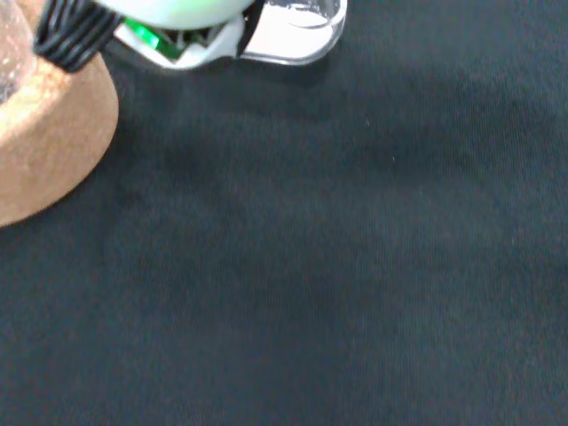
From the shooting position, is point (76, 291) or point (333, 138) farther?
point (333, 138)

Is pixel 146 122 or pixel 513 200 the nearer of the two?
pixel 513 200

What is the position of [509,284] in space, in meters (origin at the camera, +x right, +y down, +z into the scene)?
(0.057, 0.018, 0.139)

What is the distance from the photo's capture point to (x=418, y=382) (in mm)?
127

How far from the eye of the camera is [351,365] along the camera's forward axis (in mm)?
130

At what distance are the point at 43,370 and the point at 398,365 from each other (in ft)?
0.283

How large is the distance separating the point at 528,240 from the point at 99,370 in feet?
0.376

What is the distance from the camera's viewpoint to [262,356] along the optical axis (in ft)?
0.435

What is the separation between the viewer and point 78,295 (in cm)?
14.4

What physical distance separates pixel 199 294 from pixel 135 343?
20 mm

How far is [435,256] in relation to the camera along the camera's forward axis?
0.473 ft

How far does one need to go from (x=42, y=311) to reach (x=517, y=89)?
154 millimetres

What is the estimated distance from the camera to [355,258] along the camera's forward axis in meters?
0.145

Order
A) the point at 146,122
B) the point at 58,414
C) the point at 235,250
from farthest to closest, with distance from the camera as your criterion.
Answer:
the point at 146,122
the point at 235,250
the point at 58,414

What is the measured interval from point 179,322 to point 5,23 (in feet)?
0.322

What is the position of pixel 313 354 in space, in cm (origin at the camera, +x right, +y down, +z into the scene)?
(0.7, 3.4, 13.2)

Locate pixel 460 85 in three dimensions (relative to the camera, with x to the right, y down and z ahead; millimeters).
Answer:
(56, -41, 175)

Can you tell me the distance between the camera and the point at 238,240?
150mm

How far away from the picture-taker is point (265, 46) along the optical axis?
0.183 meters

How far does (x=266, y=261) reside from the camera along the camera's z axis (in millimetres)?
146

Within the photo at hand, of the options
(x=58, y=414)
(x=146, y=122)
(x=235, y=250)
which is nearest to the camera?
(x=58, y=414)

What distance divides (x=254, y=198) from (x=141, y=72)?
0.219 ft

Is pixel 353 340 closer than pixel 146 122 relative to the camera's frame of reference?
Yes
